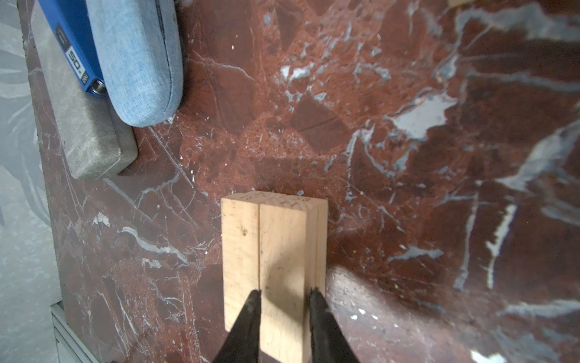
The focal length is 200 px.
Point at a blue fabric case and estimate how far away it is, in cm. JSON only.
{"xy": [133, 27], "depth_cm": 12.1}
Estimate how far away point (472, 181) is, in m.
0.081
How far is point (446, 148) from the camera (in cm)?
8.4
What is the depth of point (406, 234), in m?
0.095
